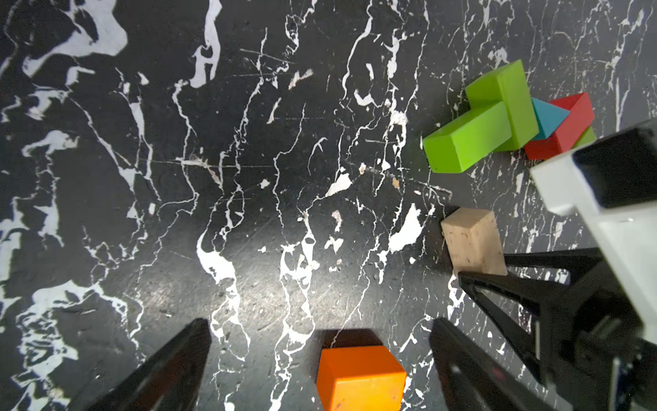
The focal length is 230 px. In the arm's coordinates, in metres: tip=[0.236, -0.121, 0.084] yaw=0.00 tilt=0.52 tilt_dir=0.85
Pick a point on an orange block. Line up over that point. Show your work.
Orange block: at (361, 375)
Spot straight below the gripper: (285, 269)
Gap right in the picture ≈ 0.045 m
Gap up in the picture ≈ -0.068 m
Picture right, in the arm's axes = (cos(yaw), sin(yaw)) = (cos(0.00), sin(0.00)) = (1.000, 0.000)
Picture up, in the arm's axes = (-sin(yaw), cos(yaw)) = (0.000, 1.000)
Move = gap right * picture right + gap up * picture up = 0.045 * (1.000, 0.000) + (-0.068) * (0.000, 1.000) = (0.045, -0.068) m
Goal = tip + move = (0.236, -0.121) + (0.045, -0.068) = (0.281, -0.189) m
Length of the move = sqrt(0.045^2 + (-0.068)^2) = 0.082 m
Lined up before moving (within 0.02 m)? 0.082 >= 0.02, so no
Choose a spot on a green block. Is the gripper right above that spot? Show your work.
Green block: at (462, 141)
Spot straight below the gripper: (285, 269)
Gap right in the picture ≈ 0.125 m
Gap up in the picture ≈ 0.084 m
Picture right, in the arm's axes = (cos(yaw), sin(yaw)) = (cos(0.00), sin(0.00)) = (1.000, 0.000)
Picture up, in the arm's axes = (-sin(yaw), cos(yaw)) = (0.000, 1.000)
Move = gap right * picture right + gap up * picture up = 0.125 * (1.000, 0.000) + 0.084 * (0.000, 1.000) = (0.125, 0.084) m
Goal = tip + move = (0.236, -0.121) + (0.125, 0.084) = (0.361, -0.037) m
Length of the move = sqrt(0.125^2 + 0.084^2) = 0.151 m
Lined up (within 0.02 m)? 0.151 >= 0.02, so no
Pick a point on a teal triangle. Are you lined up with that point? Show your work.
Teal triangle: at (551, 114)
Spot straight below the gripper: (285, 269)
Gap right in the picture ≈ 0.224 m
Gap up in the picture ≈ 0.109 m
Picture right, in the arm's axes = (cos(yaw), sin(yaw)) = (cos(0.00), sin(0.00)) = (1.000, 0.000)
Picture up, in the arm's axes = (-sin(yaw), cos(yaw)) = (0.000, 1.000)
Move = gap right * picture right + gap up * picture up = 0.224 * (1.000, 0.000) + 0.109 * (0.000, 1.000) = (0.224, 0.109) m
Goal = tip + move = (0.236, -0.121) + (0.224, 0.109) = (0.460, -0.012) m
Length of the move = sqrt(0.224^2 + 0.109^2) = 0.249 m
Lined up (within 0.02 m)? 0.249 >= 0.02, so no
